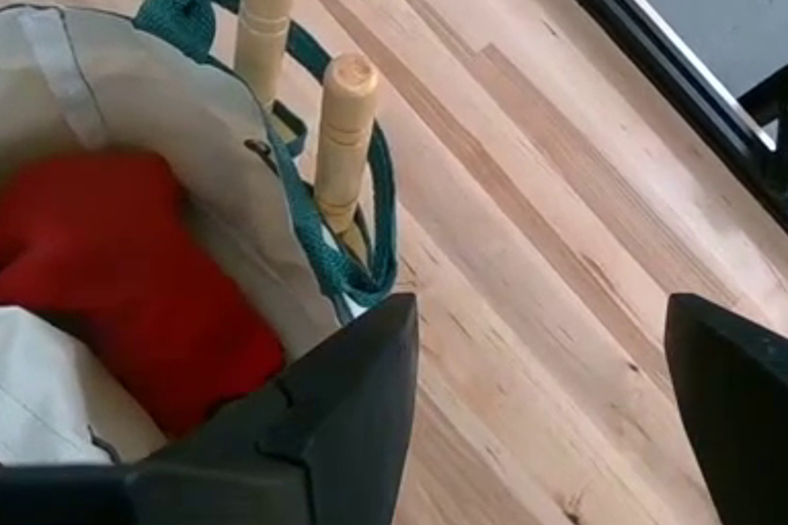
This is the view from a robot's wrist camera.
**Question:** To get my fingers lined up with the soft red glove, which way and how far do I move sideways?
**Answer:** 16.5 cm to the left

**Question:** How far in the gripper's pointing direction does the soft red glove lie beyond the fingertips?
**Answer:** roughly 13.6 cm

